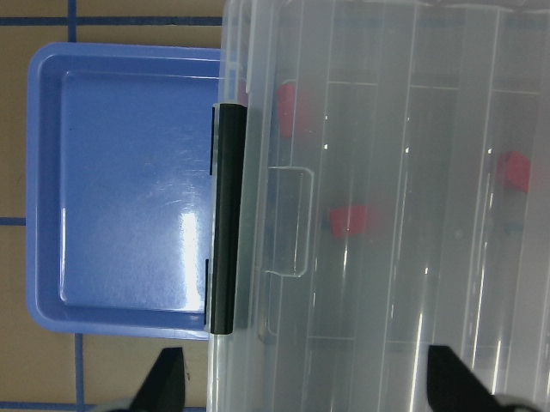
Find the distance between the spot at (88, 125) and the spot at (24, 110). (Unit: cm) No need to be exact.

About 8 cm, straight-line.

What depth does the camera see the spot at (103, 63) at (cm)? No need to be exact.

That's 46 cm.

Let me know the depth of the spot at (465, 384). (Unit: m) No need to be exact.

0.12 m or so.

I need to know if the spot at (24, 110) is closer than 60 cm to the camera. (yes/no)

yes

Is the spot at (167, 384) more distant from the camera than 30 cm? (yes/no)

no

